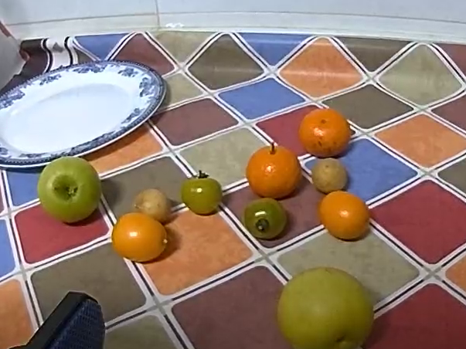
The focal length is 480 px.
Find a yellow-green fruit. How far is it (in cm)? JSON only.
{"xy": [324, 314], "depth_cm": 22.6}
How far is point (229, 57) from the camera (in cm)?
53.1
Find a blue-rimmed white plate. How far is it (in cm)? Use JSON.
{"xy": [66, 112], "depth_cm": 47.3}
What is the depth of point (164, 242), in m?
0.301
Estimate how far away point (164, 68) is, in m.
0.546
